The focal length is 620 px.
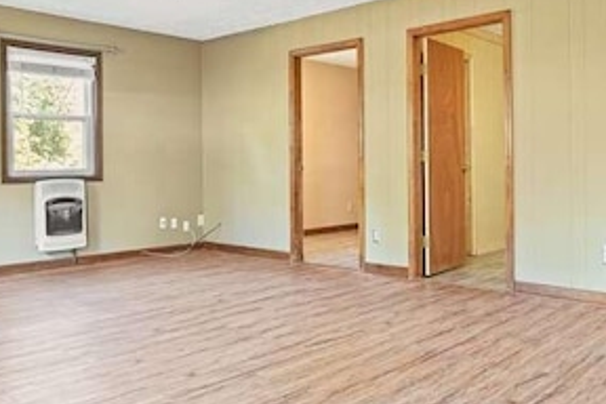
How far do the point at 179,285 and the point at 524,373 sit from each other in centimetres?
299

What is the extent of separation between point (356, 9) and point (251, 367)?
3904 mm

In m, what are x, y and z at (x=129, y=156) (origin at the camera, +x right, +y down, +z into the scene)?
(-1.89, -0.49, 6.62)

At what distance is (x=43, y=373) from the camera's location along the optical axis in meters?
2.96

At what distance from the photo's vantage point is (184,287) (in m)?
5.07

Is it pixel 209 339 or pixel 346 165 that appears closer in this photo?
pixel 209 339

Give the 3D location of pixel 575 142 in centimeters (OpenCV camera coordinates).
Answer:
(194, -44, 456)

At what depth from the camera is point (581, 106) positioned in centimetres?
451

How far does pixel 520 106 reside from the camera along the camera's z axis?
15.8ft

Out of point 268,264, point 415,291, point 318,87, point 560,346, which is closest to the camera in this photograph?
point 560,346

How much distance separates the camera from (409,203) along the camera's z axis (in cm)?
552

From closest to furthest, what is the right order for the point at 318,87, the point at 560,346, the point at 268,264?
the point at 560,346
the point at 268,264
the point at 318,87

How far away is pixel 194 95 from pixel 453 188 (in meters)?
3.22

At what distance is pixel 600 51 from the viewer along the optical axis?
14.5ft

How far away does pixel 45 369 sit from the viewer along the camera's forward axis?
3.02 m

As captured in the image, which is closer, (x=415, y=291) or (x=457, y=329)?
(x=457, y=329)

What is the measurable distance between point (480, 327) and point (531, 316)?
1.57ft

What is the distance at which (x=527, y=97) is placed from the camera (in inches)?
188

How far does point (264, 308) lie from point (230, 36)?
3761mm

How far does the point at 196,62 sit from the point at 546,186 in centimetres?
430

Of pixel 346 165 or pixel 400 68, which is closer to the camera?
pixel 400 68

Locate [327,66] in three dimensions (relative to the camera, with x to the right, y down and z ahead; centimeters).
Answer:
(33, -197, 895)

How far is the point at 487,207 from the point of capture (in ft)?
22.7
